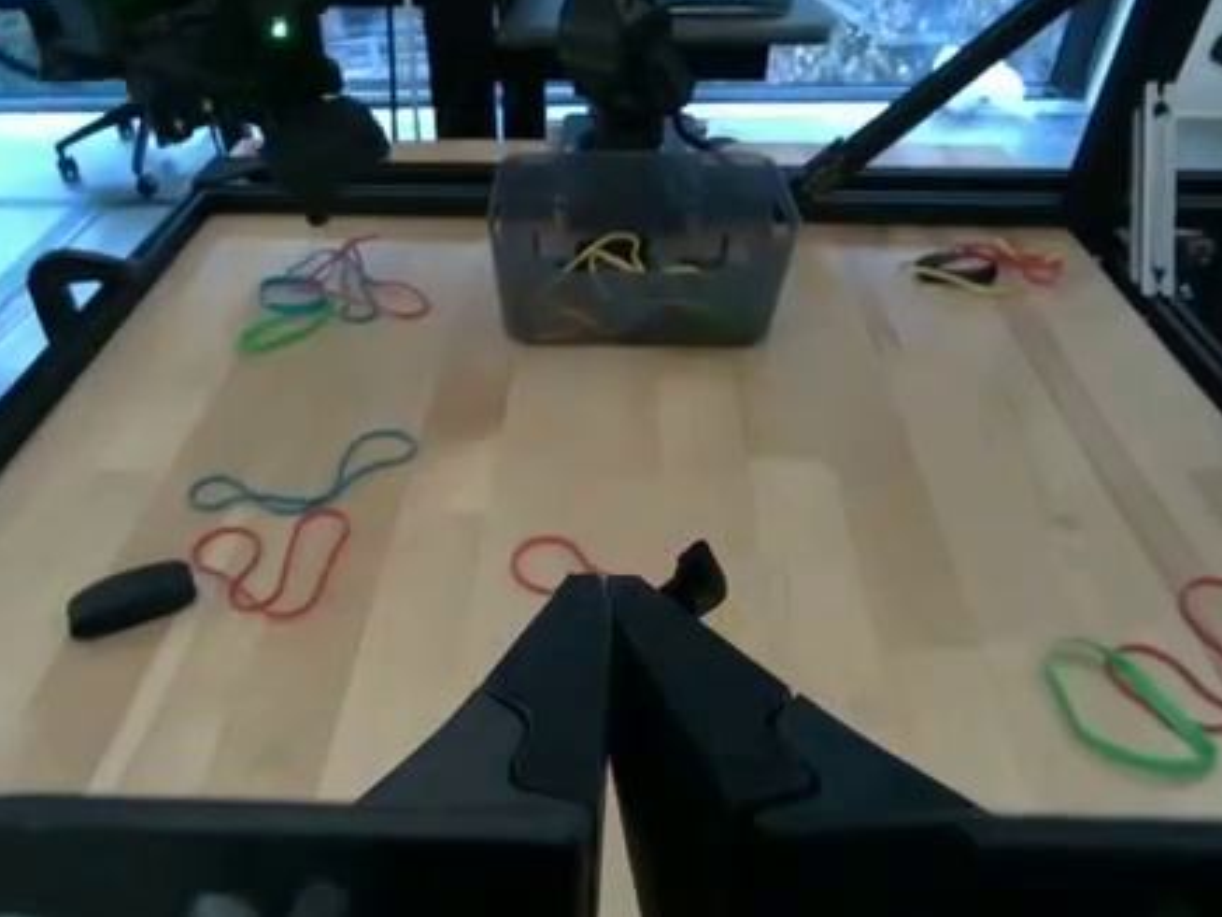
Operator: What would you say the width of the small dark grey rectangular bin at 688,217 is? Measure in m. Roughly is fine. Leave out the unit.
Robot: 0.18
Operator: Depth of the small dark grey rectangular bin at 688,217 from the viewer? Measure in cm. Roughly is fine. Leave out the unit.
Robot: 67
